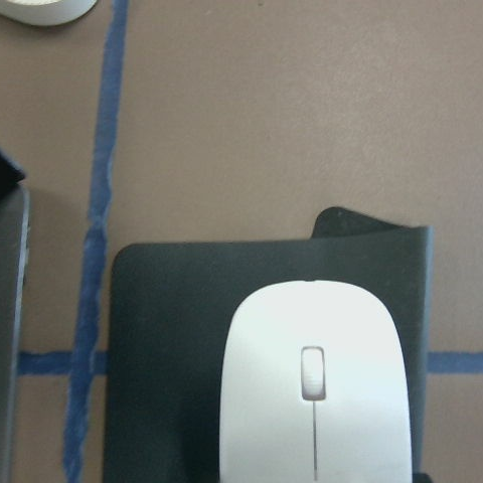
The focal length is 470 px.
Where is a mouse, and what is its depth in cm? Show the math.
Location: (315, 392)
Edges: (221, 381), (406, 381)
Size in pixels = 406 - 221 = 185 px
Real size: about 5.8 cm
Distance from the camera = focal length * real size / size in pixels = 470 * 5.8 / 185 = 14.7 cm
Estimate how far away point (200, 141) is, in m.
0.23
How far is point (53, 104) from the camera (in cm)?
22.6
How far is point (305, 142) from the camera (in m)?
0.24
